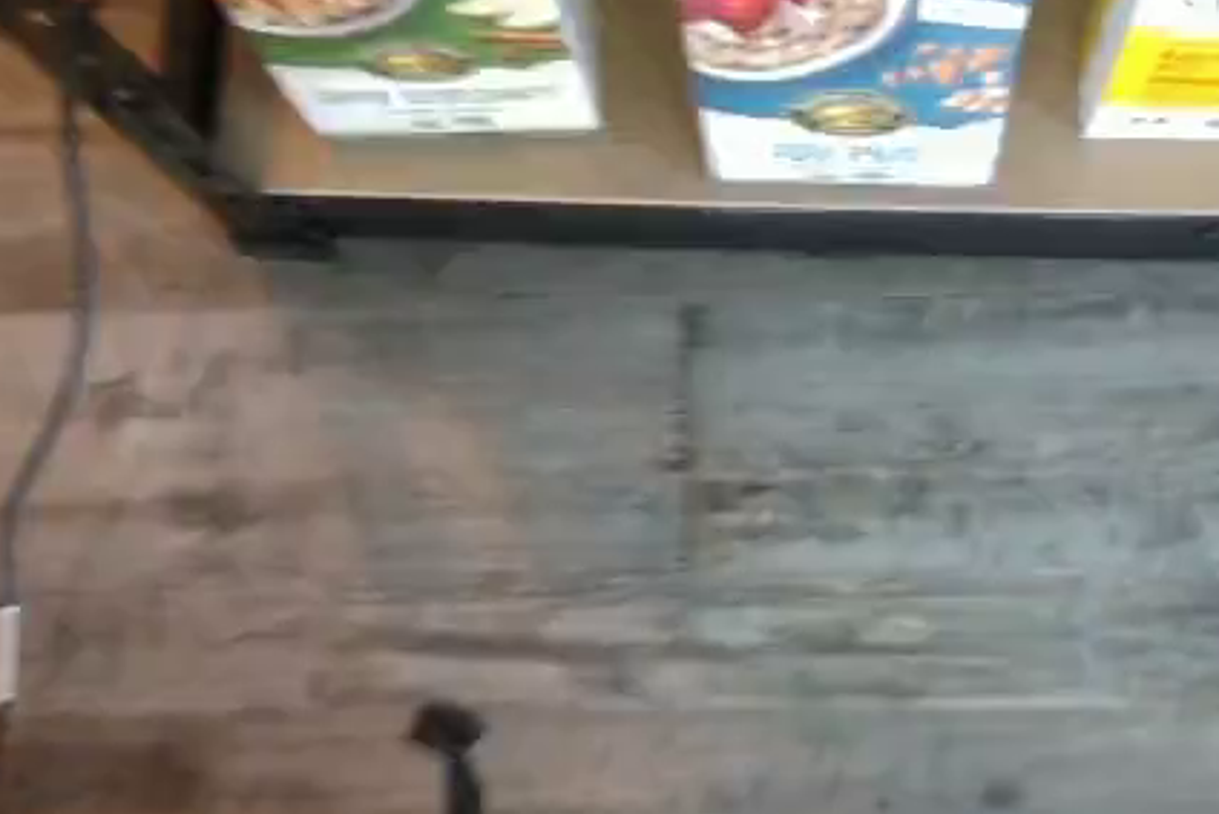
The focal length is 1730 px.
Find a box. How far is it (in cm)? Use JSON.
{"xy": [855, 61], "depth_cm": 66.3}
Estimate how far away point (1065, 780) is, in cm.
84.3
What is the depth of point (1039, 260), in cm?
86.0
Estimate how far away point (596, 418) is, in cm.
85.6
